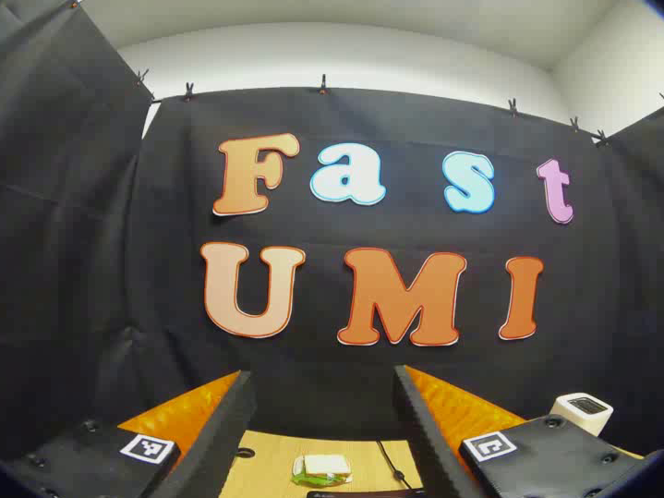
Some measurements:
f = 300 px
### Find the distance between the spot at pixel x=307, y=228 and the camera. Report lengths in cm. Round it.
Around 84 cm.

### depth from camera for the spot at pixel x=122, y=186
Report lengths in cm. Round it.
Approximately 73 cm.

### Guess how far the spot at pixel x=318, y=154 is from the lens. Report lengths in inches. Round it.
It's roughly 35 in from the lens.

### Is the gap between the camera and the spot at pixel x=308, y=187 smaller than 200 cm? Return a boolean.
true

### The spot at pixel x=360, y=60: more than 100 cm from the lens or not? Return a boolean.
true

